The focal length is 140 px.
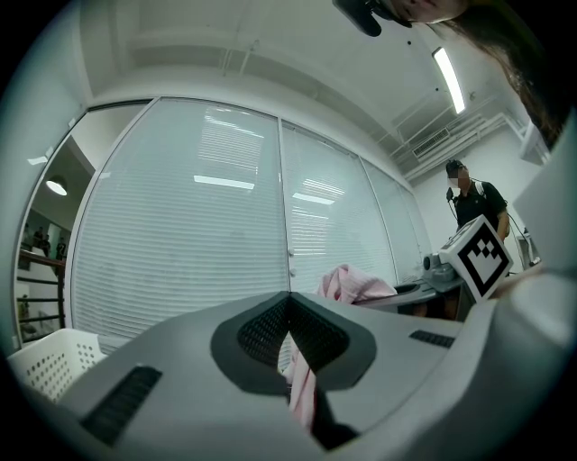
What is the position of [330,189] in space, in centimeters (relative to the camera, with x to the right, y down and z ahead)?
(32.8, -31.1, 102.7)

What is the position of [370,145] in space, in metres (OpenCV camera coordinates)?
(1.477, -1.521, 2.031)

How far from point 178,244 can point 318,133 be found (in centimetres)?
153.8

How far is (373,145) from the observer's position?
2.170 m

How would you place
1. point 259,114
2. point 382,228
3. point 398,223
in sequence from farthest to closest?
point 398,223
point 382,228
point 259,114

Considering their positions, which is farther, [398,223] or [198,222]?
[398,223]

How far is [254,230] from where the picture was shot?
64.6 cm

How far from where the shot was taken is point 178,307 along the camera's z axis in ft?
1.321

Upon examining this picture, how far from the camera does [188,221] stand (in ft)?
1.715

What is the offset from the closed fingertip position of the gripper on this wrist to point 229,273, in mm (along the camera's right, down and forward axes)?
(-260, 137, 425)

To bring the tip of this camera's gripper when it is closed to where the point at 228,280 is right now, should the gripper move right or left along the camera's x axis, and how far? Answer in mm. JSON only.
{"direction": "left", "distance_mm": 261}

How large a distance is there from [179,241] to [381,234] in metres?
1.551

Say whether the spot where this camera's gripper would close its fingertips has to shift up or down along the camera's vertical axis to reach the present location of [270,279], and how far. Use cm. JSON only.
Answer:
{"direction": "down", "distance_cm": 18.2}

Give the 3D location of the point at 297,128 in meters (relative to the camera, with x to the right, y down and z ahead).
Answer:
(0.081, -0.987, 1.154)

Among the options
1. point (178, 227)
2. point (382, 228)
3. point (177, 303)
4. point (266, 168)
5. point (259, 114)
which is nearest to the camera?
point (177, 303)

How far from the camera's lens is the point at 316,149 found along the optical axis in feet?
3.817

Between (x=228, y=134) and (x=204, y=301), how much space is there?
978 mm

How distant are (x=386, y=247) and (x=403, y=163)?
121.70 inches

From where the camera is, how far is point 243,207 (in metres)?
0.659

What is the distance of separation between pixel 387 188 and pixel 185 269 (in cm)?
237.3

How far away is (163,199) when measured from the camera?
49.2cm

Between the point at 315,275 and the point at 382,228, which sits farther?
the point at 382,228

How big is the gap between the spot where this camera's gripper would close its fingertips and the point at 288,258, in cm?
56.6

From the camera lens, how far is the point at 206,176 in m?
0.618

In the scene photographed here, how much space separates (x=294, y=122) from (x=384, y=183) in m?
1.538

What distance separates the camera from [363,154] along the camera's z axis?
1698 mm

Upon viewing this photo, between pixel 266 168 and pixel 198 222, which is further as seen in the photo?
pixel 266 168
